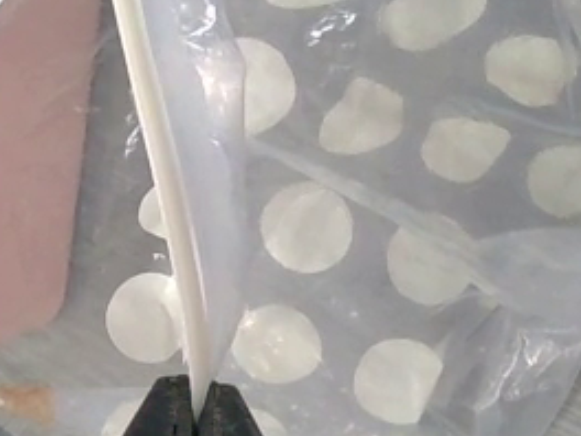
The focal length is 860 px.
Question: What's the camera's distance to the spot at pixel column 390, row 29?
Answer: 33.9 centimeters.

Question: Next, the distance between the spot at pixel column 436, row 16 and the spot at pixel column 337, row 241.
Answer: 9.1 centimeters.

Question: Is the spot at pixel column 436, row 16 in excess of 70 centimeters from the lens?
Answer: No.

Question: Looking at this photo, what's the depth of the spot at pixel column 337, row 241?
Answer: 34.0 centimeters.

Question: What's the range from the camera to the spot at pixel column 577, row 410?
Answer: 31.3 centimeters.

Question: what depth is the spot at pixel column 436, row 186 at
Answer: 33.4 centimeters.

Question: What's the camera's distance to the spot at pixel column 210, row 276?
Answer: 14.5 centimeters.

